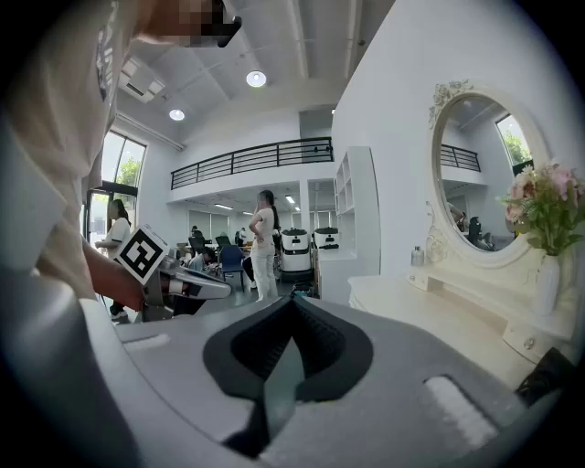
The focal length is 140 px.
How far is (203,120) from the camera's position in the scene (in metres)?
3.647

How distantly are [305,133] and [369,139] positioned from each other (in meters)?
3.240

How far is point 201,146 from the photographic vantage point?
3.918m

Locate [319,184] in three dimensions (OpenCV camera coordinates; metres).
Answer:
(0.779, -1.309, 3.752)

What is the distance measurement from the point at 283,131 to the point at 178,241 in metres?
5.222

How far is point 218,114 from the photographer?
3572 mm

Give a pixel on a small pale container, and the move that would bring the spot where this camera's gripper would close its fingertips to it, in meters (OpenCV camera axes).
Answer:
(416, 257), offset (0.624, 0.081, 0.435)

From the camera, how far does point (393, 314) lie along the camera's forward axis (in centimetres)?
35.8

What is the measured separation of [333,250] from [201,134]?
5737 mm

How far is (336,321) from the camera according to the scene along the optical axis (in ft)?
0.217

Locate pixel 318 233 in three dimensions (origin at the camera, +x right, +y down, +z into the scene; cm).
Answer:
(53.5, 6.3, 273.5)

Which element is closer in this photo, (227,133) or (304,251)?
(304,251)

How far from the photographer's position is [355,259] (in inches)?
49.31

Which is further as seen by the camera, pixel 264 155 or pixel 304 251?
pixel 264 155

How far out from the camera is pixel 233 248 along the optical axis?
2725 mm

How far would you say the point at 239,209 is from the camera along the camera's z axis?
5.219m

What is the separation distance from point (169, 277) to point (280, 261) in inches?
110.96

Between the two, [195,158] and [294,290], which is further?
[195,158]
